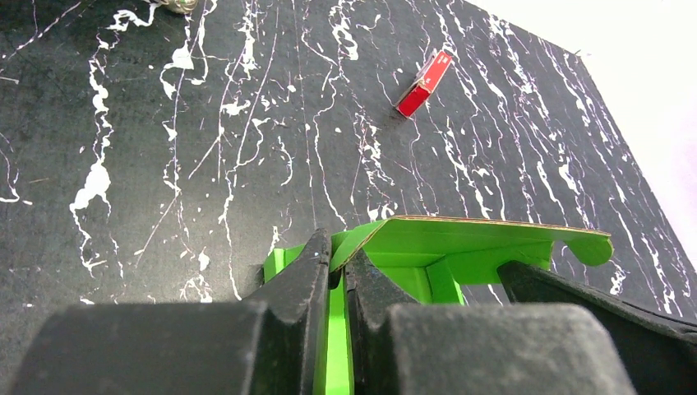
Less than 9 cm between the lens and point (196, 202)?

No

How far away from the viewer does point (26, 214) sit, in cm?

Approx. 16.6 cm

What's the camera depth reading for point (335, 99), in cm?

Approx. 30.0 cm

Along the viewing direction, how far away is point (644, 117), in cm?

Approx. 60.1 cm

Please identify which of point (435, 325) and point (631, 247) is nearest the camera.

Point (435, 325)

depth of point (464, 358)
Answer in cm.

Approx. 3.1 cm

